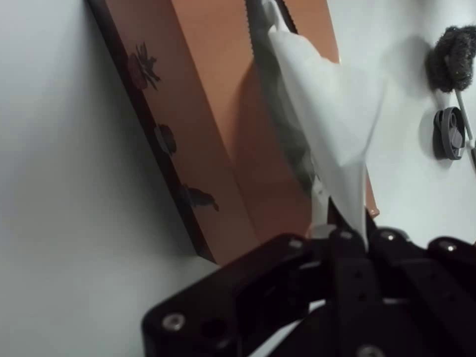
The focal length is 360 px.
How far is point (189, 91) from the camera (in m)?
0.213
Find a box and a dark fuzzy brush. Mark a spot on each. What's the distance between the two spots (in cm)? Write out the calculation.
Box: at (177, 40), depth ≈ 19.8 cm
Dark fuzzy brush: at (450, 57), depth ≈ 53.2 cm
Gap in the image plane ≈ 32.0 cm
Depth gap = 53.2 − 19.8 = 33.4 cm
Total distance = √(gap in the image plane² + depth gap²) = √(32.0² + 33.4²) = 46.3 cm
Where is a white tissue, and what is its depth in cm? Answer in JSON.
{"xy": [333, 119], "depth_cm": 15.9}
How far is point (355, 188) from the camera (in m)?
0.149
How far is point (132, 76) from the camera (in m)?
0.267
